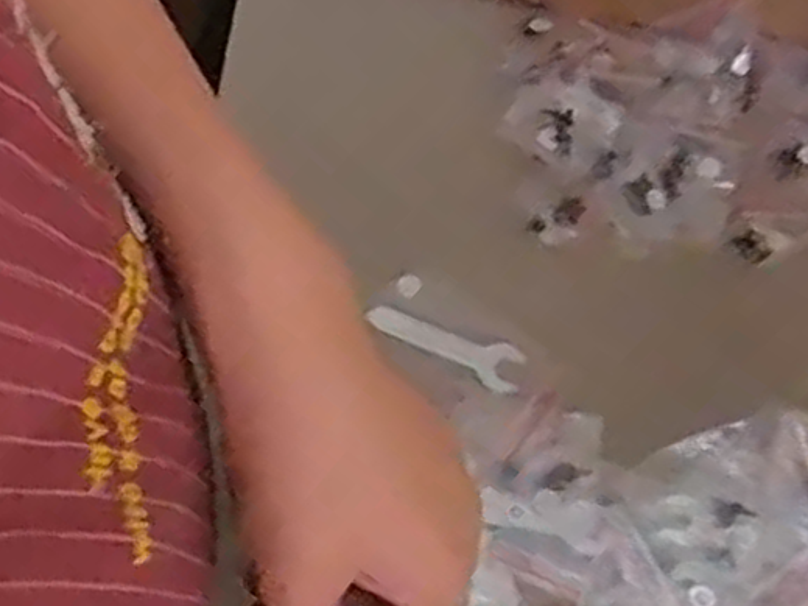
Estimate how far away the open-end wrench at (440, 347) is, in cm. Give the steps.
Edges: (368, 312), (518, 387)
Physical span across the line of sight ≈ 7.3 cm
Span in pixels = √((518 − 368)² + (387 − 312)²) = 168 px
Focal length ≈ 1100 px
Depth = focal length × physical span / span in pixels = 1100 × 7.3 / 168 = 47.8 cm
